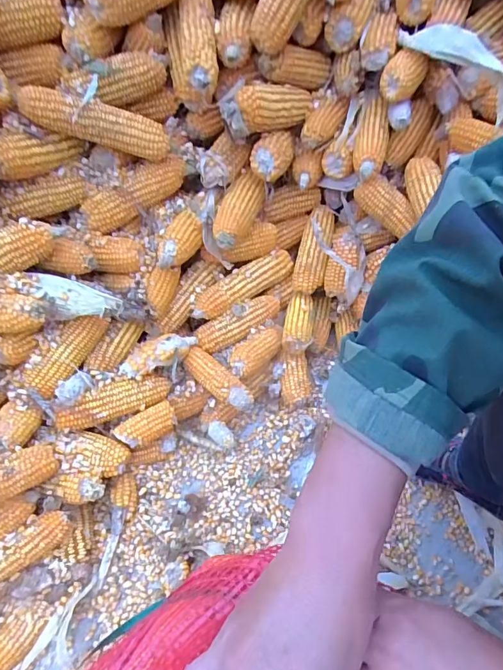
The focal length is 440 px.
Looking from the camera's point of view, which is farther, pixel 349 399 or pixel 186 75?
pixel 186 75

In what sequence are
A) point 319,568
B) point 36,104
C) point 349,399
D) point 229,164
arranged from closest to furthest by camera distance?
point 319,568 → point 349,399 → point 36,104 → point 229,164

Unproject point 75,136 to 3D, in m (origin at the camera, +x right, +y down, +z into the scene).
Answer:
(-0.203, -0.226, 0.607)

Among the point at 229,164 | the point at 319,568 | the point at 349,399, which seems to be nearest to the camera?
the point at 319,568

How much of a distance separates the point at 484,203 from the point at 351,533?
0.186m

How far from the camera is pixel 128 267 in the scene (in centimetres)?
66.5

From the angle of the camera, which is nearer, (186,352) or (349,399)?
(349,399)

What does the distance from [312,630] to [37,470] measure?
44.9 centimetres

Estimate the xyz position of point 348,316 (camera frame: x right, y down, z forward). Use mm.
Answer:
(167, -22, 725)

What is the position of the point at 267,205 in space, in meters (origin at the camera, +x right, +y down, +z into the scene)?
(0.033, -0.187, 0.716)

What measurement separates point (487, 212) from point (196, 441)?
54.1 cm

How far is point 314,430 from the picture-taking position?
2.193 ft

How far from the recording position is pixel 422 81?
2.013 ft

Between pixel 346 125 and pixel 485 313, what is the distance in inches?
19.74

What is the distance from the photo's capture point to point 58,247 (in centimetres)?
60.3

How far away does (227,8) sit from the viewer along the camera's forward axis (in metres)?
0.589

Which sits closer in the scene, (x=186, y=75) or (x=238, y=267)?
(x=186, y=75)

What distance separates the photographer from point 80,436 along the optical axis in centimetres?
59.5

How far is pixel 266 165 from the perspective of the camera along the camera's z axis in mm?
640

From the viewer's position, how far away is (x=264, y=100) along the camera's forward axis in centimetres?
60.9

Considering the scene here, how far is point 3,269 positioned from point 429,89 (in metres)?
0.585

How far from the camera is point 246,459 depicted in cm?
65.7

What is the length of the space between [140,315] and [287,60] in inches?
14.77
